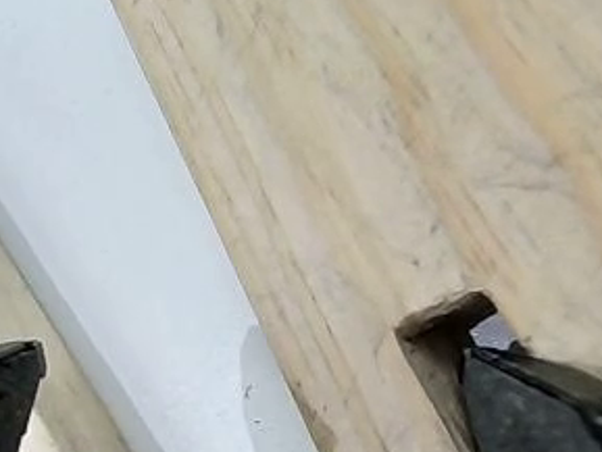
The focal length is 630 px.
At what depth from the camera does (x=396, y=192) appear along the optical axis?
0.10 m

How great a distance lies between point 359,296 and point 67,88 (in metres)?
0.12

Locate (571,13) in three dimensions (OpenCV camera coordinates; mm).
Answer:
(40, -30, 102)

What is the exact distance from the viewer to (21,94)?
184 mm

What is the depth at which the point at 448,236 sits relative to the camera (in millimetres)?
97

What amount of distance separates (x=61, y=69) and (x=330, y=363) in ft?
0.42

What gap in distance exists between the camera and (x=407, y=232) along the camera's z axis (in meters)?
0.10

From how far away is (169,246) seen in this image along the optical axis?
0.15m

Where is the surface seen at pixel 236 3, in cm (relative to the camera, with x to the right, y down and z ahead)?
(-1.2, -4.0, 12.5)

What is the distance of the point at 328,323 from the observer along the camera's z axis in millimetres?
98

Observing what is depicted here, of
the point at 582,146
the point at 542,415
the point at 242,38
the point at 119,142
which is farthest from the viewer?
the point at 119,142

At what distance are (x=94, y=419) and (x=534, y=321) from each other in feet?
0.30

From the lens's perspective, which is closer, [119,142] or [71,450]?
[71,450]

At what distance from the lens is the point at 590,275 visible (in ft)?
0.29

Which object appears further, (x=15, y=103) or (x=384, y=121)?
(x=15, y=103)

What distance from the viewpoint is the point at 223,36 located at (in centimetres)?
12.3

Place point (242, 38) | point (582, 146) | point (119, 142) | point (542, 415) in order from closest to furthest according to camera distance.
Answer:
point (542, 415)
point (582, 146)
point (242, 38)
point (119, 142)

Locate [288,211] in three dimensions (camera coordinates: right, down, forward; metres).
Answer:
(-0.002, -0.002, 0.107)

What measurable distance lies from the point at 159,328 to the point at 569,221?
0.290 feet

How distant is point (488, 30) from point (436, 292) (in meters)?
0.04

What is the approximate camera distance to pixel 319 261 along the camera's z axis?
10.2 cm
